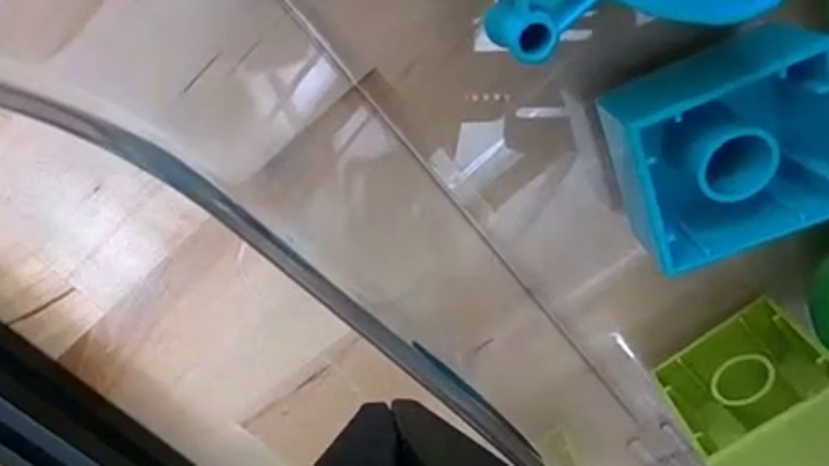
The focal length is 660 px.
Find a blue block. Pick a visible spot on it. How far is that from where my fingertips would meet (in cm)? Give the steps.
Where the fingertips would meet: pixel (396, 432), depth ≈ 11.0 cm
Blue block: pixel (723, 127), depth ≈ 11.5 cm
Forward = object depth - fingertip depth = 11.5 - 11.0 = 0.5 cm
Right of the fingertips ≈ 5.8 cm
Down from the fingertips ≈ -5.2 cm
Total distance = √(forward² + right² + down²) = √(0.5² + 5.8² + (-5.2)²) = 7.8 cm
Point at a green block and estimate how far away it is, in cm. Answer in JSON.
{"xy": [772, 403], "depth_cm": 14.1}
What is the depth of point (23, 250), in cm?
14.9
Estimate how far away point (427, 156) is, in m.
0.136
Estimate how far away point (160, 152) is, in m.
0.136
